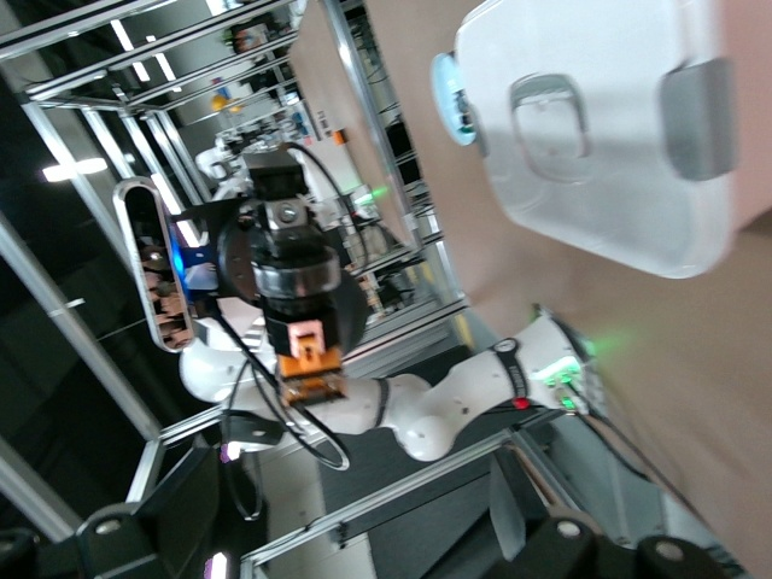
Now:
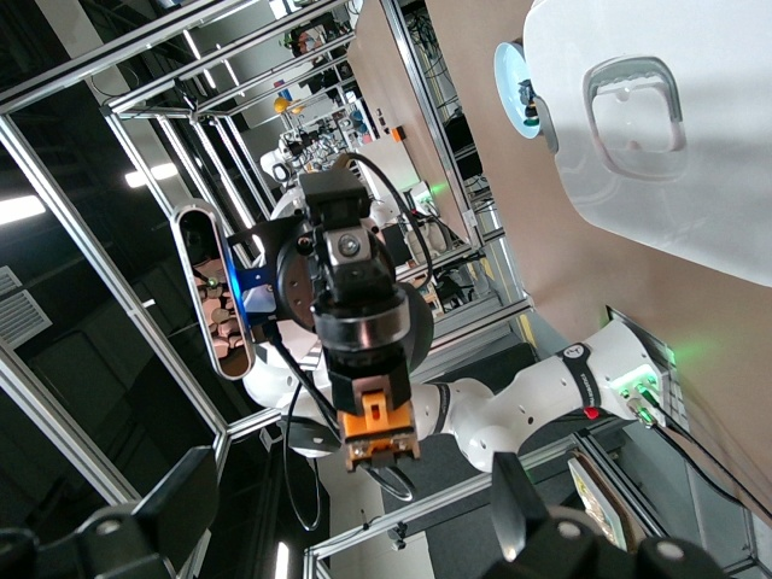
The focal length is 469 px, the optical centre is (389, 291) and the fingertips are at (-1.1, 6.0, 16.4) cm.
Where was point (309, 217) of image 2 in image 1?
[251, 193]
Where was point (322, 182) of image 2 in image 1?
[263, 160]
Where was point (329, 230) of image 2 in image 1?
[270, 200]
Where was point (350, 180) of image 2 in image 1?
[289, 159]
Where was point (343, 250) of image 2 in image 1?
[282, 217]
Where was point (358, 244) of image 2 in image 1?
[296, 212]
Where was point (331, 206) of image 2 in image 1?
[271, 180]
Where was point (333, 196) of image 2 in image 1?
[274, 170]
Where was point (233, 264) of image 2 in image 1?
[176, 241]
